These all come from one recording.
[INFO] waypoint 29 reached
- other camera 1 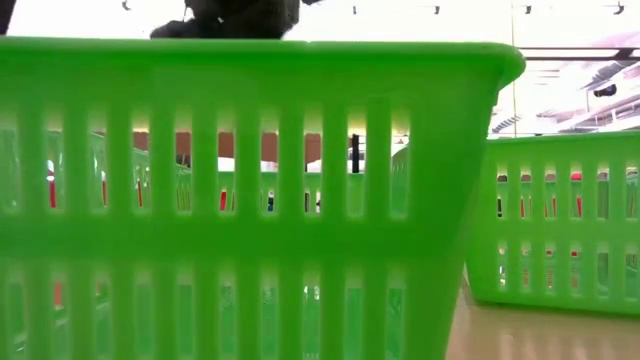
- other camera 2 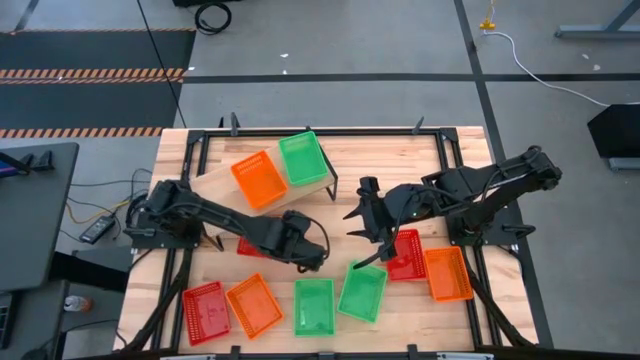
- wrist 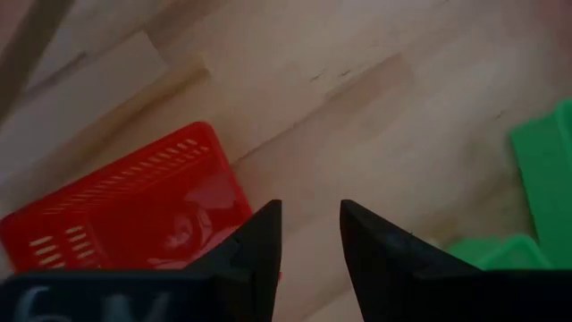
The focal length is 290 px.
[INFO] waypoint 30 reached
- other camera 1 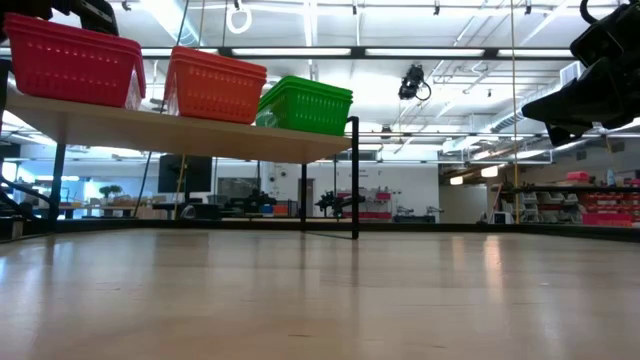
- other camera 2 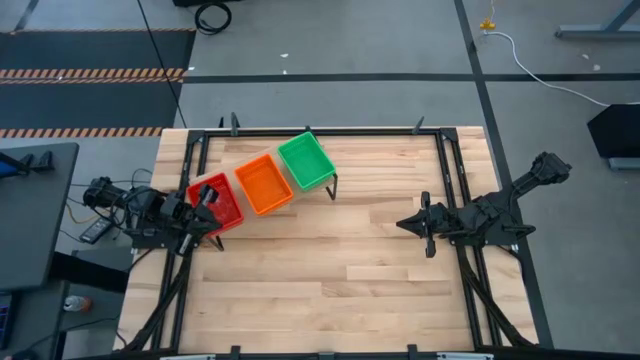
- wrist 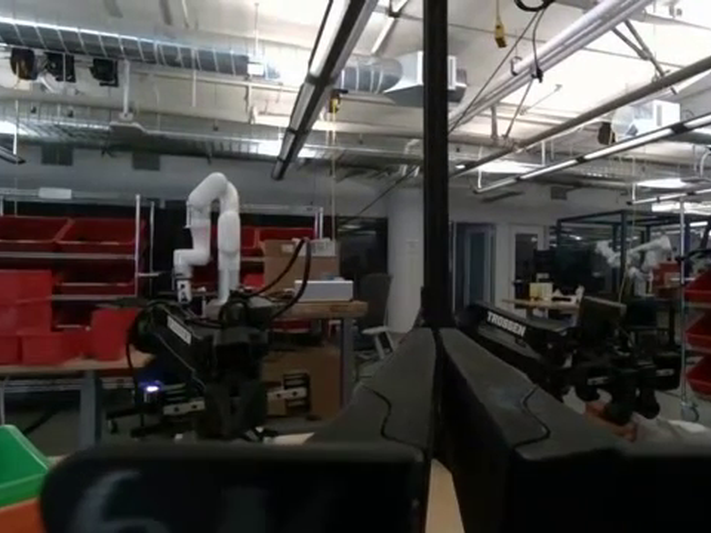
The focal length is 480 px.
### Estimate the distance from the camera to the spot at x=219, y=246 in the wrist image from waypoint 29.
Approx. 6.8cm

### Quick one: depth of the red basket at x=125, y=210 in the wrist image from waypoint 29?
Approx. 23.9cm

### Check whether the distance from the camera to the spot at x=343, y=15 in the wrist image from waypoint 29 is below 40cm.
Yes

